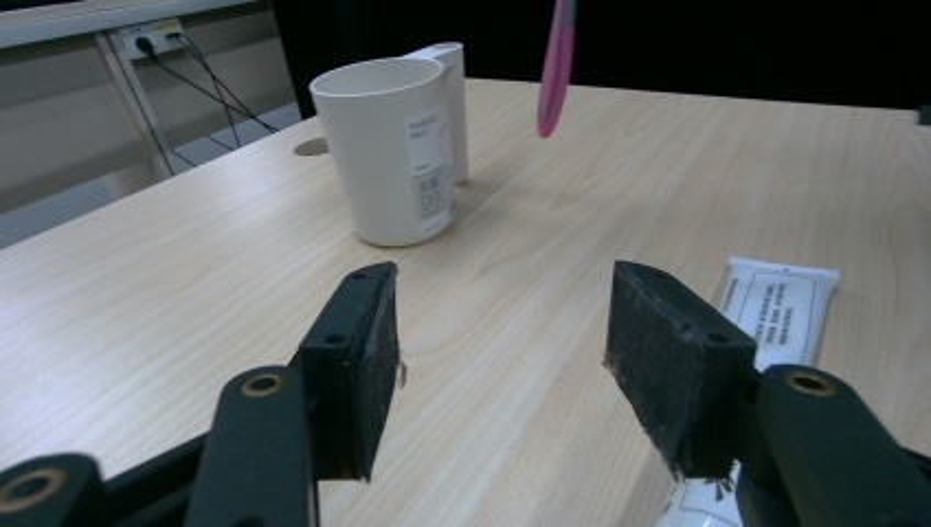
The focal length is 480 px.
After turning the image 90 degrees clockwise, is the cup below or above the tube? Answer in JSON. -> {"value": "above"}
With left and right reversed by mistake, which of the cup or the tube would be picked as 'the one on the left'? Answer in JSON. -> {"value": "the tube"}
A scanner reads this picture one horizontal line at a time, beginning with the bottom line. Which of the tube or the cup does it reach first? Answer in JSON. -> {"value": "the tube"}
